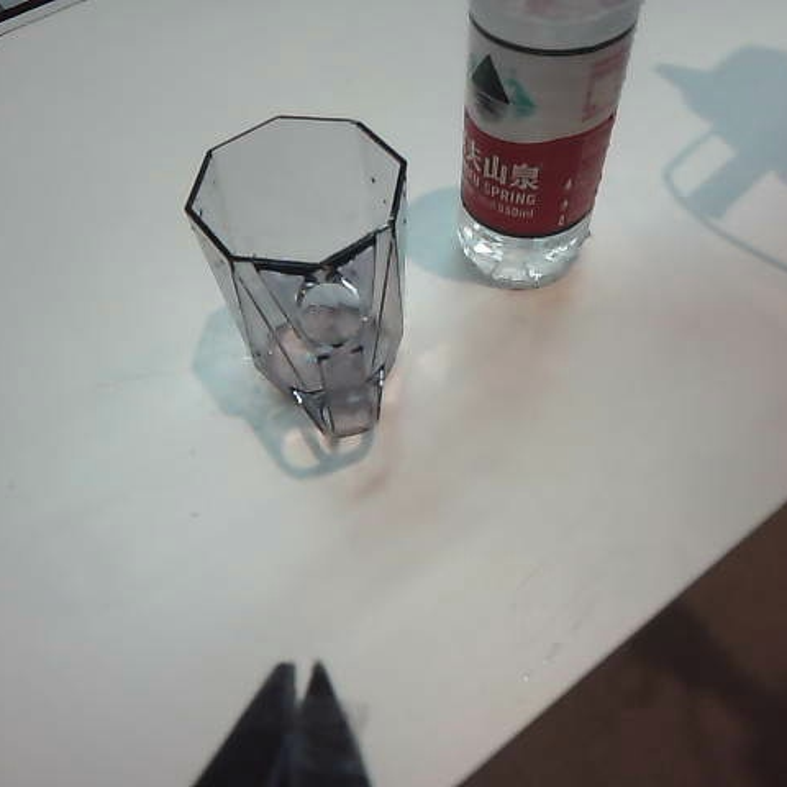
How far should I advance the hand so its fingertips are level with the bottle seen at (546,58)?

0.226 m

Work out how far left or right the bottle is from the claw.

right: 0.069 m

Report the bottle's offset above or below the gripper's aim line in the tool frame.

up: 0.055 m

